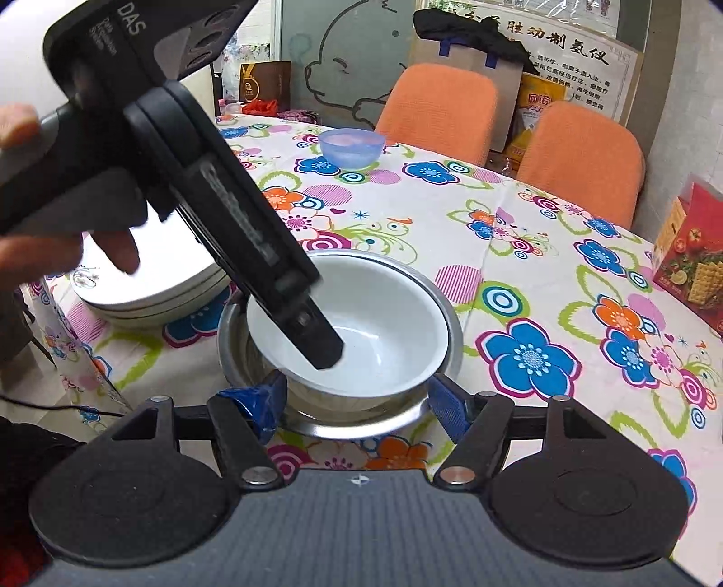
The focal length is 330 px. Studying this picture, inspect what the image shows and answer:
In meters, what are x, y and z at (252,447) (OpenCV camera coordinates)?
(-0.024, 0.033, 0.065)

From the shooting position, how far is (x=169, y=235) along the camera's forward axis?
0.297 metres

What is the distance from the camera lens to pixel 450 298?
0.282 m

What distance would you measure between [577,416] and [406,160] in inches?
20.09

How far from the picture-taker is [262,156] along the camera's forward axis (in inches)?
19.60

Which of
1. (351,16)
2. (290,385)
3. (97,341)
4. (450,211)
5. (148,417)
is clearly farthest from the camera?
(351,16)

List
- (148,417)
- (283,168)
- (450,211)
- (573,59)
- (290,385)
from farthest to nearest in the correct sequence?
(573,59), (283,168), (450,211), (290,385), (148,417)

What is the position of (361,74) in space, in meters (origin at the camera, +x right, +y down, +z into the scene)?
(-0.001, -1.083, 1.401)

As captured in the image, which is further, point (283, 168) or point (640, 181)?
point (640, 181)

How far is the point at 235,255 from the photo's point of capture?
9.8 centimetres

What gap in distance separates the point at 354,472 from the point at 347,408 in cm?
8.0

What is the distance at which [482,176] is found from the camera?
1.641ft

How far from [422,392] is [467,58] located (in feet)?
4.097

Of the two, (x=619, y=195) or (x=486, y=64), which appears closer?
(x=619, y=195)

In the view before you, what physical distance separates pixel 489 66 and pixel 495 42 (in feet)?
0.329

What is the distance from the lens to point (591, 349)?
0.809ft

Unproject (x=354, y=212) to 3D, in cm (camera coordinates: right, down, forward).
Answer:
(-0.8, -9.4, 37.5)

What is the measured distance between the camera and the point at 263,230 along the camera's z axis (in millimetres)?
99

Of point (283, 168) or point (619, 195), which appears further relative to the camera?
point (619, 195)

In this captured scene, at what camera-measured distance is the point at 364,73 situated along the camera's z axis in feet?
4.561

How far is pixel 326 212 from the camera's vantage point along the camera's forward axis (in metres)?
0.370

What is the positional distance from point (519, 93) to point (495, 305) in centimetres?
114.9

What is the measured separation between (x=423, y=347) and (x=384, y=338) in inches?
1.27
